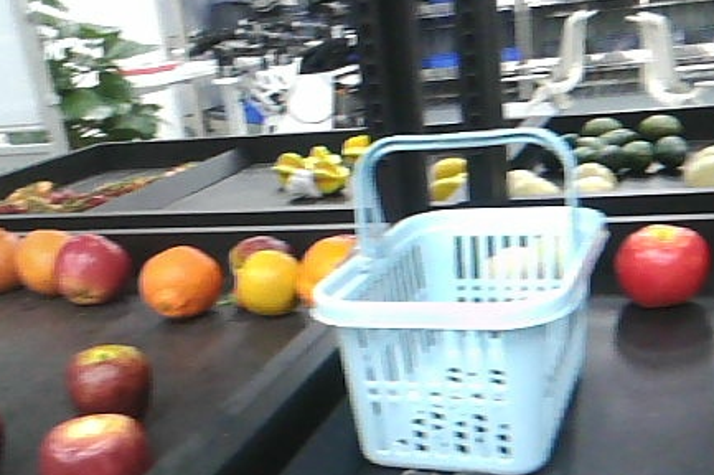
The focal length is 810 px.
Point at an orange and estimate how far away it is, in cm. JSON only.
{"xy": [178, 281], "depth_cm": 101.9}
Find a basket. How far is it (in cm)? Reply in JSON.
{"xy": [421, 317], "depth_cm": 55.9}
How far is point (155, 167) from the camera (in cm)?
214.4
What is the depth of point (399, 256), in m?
0.757
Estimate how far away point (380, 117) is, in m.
1.091
